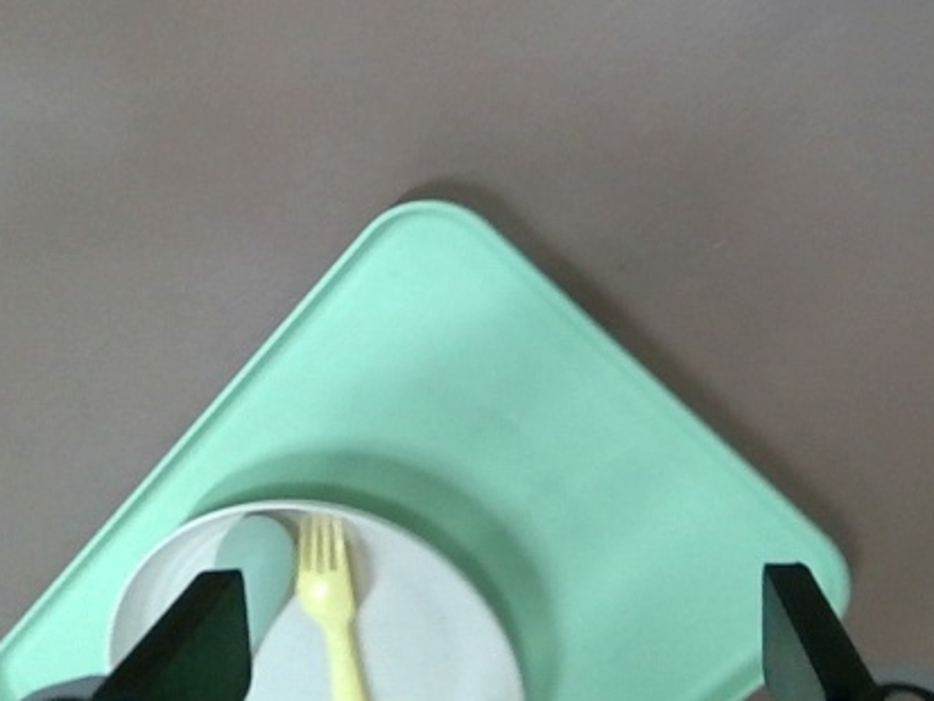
- From the fingertips, how far forward (along the gripper axis) is the plate at (446,686) in inches? A rough figure will do.
- about 9 inches
- After a 4 inches push forward along its pointing axis, is the end effector still shy of the tray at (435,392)? (Y/N)
- Y
- For the next grasp on the plate at (446,686), shift left or shift right?
- left
- Would a move to the left bring the gripper in line with the fork? (Y/N)
- Y
